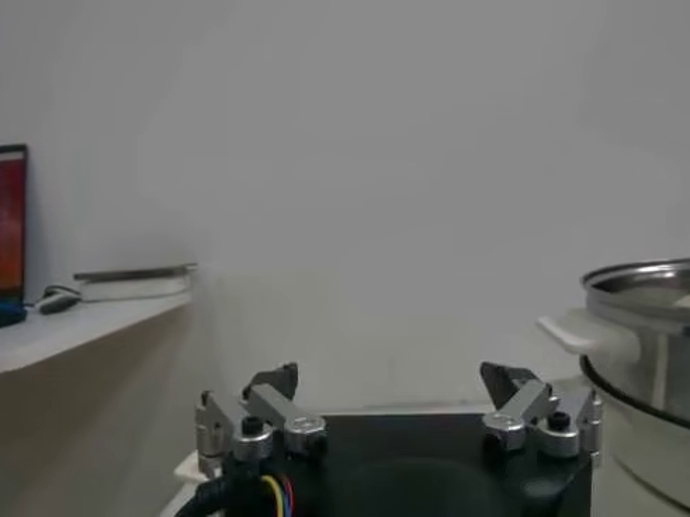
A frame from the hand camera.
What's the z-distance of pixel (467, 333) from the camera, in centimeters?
68
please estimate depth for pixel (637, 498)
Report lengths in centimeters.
30
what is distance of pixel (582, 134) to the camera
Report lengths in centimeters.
64
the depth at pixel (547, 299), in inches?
26
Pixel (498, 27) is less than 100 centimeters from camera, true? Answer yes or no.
yes
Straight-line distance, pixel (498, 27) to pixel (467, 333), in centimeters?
44
